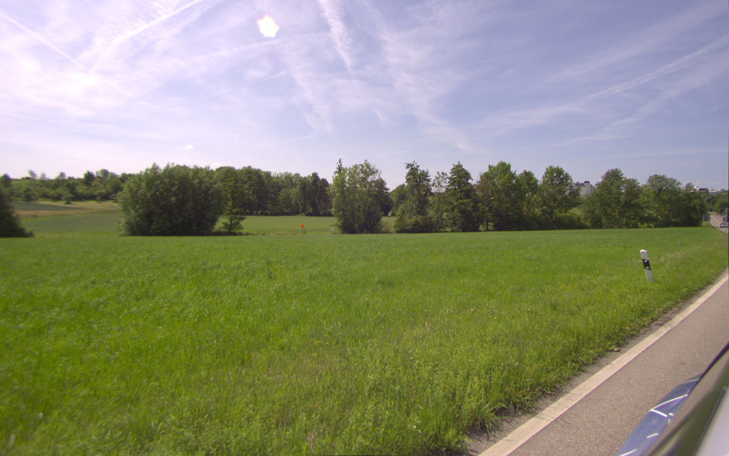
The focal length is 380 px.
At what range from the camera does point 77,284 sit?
8422mm

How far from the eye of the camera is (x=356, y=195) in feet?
225

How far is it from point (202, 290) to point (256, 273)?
3604mm

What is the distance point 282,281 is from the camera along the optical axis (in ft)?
29.8

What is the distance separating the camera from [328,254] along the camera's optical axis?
51.0 feet

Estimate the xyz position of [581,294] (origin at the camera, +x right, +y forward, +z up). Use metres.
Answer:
(4.48, 7.59, -1.37)

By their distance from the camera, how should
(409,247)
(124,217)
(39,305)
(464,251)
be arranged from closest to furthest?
1. (39,305)
2. (464,251)
3. (409,247)
4. (124,217)

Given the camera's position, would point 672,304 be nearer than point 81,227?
Yes

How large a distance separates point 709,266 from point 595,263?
10.8 feet

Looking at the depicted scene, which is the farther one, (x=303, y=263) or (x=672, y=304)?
(x=303, y=263)

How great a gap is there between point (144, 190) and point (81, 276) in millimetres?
50930

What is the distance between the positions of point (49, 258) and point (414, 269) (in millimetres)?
13359

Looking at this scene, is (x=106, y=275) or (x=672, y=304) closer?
(x=672, y=304)

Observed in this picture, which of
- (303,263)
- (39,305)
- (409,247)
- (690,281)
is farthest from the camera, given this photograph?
(409,247)

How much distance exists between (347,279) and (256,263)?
16.1 ft

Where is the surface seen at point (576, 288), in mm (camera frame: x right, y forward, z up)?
(5165, 8951, -1478)

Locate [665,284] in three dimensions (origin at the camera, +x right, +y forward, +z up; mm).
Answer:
(6610, 8157, -1256)

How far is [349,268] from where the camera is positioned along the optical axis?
11.0 meters

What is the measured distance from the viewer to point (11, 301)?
244 inches

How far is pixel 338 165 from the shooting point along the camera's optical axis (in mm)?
72205

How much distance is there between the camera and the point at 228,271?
1064cm

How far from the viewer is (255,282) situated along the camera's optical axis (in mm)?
8717

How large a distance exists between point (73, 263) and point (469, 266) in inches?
494
